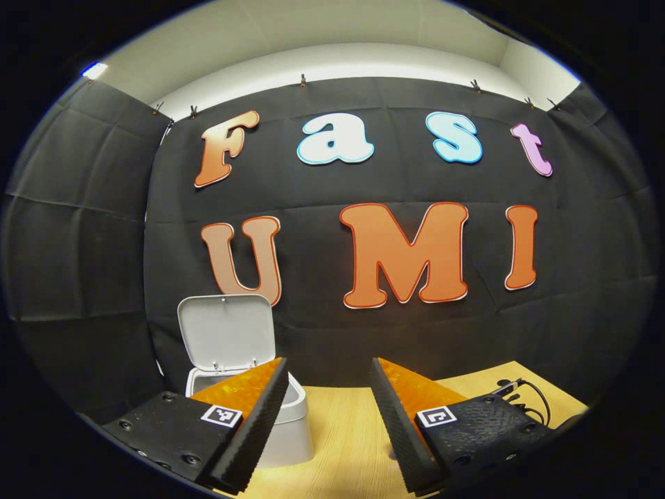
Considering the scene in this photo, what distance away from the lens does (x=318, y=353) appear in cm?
65.7

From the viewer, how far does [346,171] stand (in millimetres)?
639

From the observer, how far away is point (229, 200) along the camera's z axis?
0.69m

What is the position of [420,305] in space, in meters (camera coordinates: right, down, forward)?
(0.262, 0.187, 0.607)

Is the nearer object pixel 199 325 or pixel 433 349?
pixel 199 325

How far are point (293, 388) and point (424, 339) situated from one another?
0.46 m

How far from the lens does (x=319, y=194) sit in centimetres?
64.5

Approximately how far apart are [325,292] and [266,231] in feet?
0.88

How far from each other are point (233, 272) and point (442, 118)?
96.0 cm

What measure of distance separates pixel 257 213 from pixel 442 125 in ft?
2.41

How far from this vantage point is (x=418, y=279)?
602 mm

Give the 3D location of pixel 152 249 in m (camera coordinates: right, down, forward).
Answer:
(-0.718, -0.004, 0.676)

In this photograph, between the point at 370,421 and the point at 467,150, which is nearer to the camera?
the point at 370,421

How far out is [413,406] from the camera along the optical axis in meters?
0.07

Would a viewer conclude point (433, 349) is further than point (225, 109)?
No

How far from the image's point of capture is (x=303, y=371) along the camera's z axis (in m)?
0.67

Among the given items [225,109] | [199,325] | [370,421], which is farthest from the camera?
[225,109]

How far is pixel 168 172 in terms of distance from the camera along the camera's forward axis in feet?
2.36

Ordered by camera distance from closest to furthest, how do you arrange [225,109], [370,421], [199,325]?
1. [199,325]
2. [370,421]
3. [225,109]

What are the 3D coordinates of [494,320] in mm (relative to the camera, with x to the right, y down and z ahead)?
(563, 272, 579)

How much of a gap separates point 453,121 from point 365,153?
38.2cm

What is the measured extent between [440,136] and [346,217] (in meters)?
0.47

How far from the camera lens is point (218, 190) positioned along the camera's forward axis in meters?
0.70
